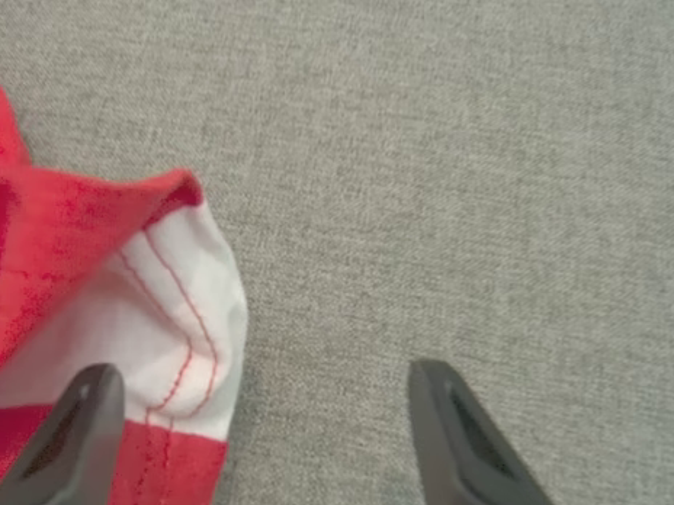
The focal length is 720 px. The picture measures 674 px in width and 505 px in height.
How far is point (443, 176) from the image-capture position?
0.183 meters

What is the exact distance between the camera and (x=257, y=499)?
0.466 feet

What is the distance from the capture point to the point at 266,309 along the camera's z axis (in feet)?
0.529

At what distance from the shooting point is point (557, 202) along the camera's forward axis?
0.600ft

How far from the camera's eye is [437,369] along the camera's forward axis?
4.12 inches

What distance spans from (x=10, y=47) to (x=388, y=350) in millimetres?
132

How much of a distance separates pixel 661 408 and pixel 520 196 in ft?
0.189

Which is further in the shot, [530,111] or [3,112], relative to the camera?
[530,111]

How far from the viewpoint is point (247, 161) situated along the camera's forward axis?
18.0 cm

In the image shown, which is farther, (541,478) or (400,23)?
(400,23)

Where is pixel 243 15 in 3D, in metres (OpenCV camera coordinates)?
(-0.027, -0.066, 0.205)

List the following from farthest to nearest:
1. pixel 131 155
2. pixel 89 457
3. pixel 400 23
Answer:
pixel 400 23 > pixel 131 155 > pixel 89 457

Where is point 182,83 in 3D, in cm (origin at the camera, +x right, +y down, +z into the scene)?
(-4.1, -4.5, 19.1)

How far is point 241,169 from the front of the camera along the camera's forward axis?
179 mm

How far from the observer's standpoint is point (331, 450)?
0.148 metres

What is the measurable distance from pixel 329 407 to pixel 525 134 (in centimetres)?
8.9

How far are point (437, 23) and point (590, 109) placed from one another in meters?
0.047

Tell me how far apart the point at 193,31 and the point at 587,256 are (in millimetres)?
118

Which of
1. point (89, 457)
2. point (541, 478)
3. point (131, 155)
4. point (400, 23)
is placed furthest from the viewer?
point (400, 23)

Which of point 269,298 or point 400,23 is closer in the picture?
point 269,298

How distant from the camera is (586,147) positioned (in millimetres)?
192

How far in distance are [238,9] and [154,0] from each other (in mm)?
24

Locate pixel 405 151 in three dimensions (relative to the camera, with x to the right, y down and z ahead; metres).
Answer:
(0.017, -0.025, 0.186)
